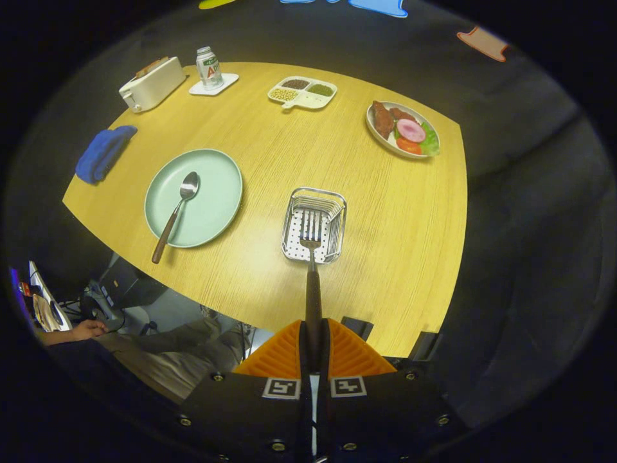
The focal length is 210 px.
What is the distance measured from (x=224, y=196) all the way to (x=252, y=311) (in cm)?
23.4

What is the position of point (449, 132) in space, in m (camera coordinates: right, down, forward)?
(0.428, -0.355, 0.467)

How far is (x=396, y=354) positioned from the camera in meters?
0.308

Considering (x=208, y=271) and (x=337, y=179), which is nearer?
(x=208, y=271)

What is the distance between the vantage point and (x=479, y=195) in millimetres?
448

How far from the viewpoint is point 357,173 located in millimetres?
392

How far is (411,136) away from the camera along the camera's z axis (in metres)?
0.405

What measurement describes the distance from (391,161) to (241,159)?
31.3 centimetres

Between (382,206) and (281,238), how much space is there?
0.198 m

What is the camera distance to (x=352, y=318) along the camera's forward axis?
1.020 ft

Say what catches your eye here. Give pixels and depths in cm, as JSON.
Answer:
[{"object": "desk", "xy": [402, 244], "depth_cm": 36.0}]

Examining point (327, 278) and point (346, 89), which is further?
point (346, 89)

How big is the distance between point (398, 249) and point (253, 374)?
34.4 cm

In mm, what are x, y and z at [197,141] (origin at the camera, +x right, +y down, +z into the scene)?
(-249, -234, 387)

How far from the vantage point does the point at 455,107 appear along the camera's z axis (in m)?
0.434

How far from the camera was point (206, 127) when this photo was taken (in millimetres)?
399

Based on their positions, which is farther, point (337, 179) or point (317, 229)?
point (337, 179)

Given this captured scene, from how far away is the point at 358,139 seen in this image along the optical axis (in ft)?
1.367
